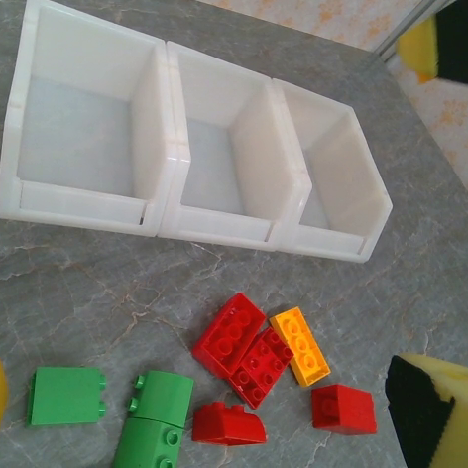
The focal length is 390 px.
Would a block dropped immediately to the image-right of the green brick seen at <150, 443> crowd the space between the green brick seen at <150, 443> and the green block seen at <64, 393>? no
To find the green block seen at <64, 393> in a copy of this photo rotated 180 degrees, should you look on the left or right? right
